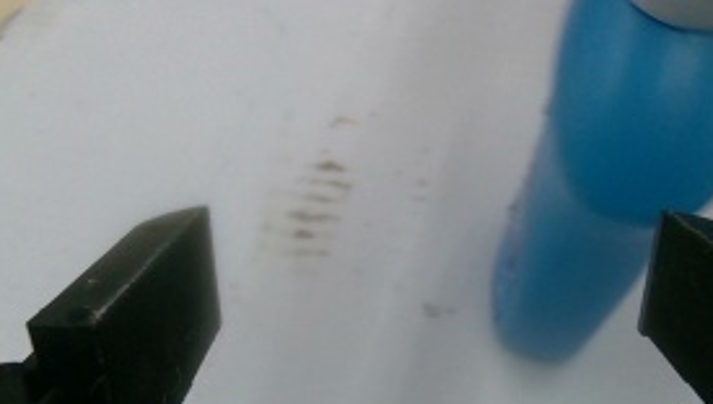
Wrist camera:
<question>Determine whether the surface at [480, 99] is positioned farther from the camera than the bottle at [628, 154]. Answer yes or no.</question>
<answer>yes</answer>
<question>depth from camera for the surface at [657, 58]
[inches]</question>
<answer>around 5.5 inches</answer>
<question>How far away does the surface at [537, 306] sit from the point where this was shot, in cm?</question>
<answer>around 21.9 centimeters</answer>
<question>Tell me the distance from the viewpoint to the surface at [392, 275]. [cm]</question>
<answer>around 29.0 centimeters</answer>
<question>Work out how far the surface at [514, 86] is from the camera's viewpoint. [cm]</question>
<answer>around 34.3 centimeters</answer>
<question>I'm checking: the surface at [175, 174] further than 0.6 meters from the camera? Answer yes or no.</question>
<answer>no</answer>
